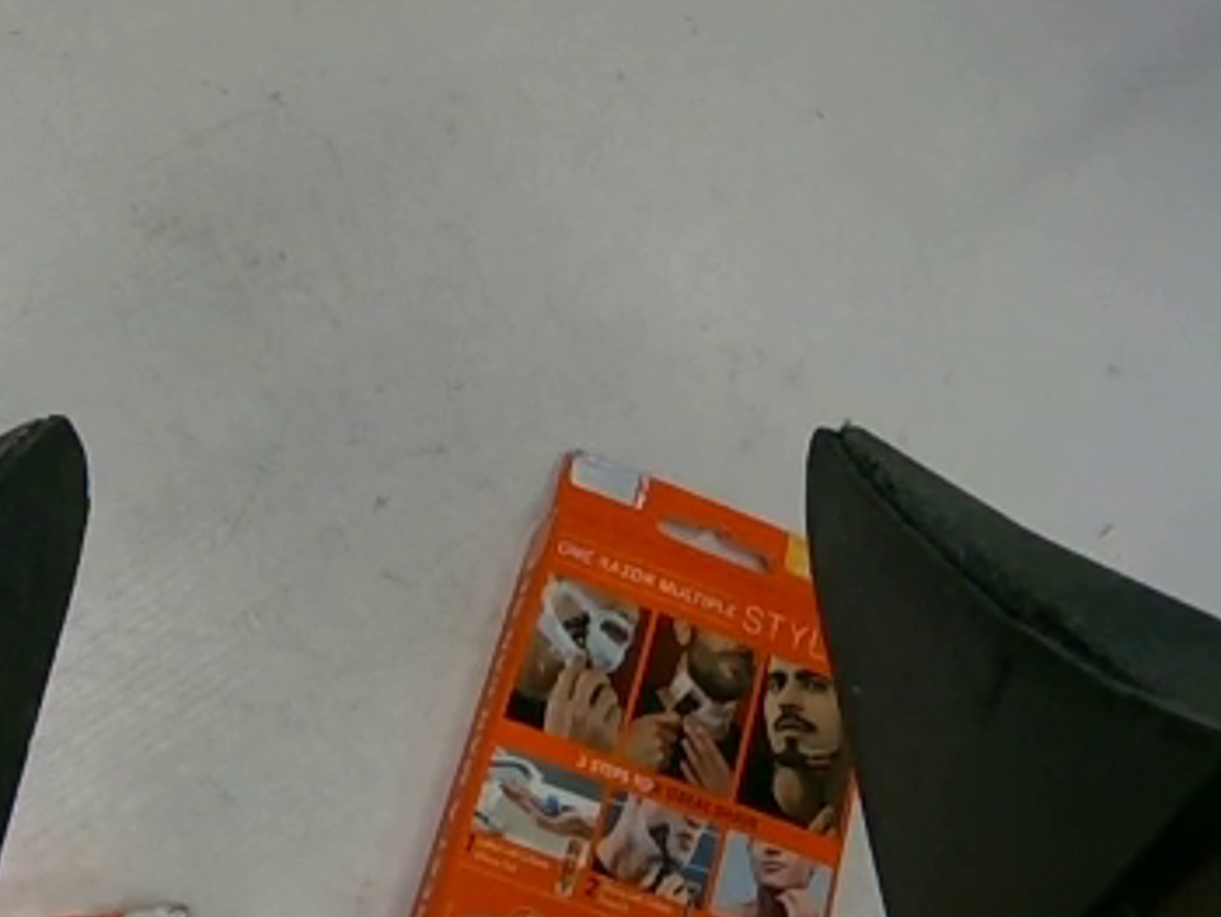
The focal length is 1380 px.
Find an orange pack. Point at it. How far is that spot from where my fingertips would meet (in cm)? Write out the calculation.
Where the fingertips would meet: at (448, 449), depth: about 14.9 cm
Orange pack: at (629, 876), depth: about 33.7 cm
Ahead = object depth - fingertip depth = 33.7 - 14.9 = 18.8 cm
Right of the fingertips: about 3.8 cm
Down from the fingertips: about 12.7 cm
Distance = sqrt(ahead^2 + right^2 + down^2) = sqrt(18.8^2 + 3.8^2 + 12.7^2) = 23.0 cm
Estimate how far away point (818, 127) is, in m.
0.472
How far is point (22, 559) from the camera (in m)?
0.129
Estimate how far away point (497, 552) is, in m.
0.388
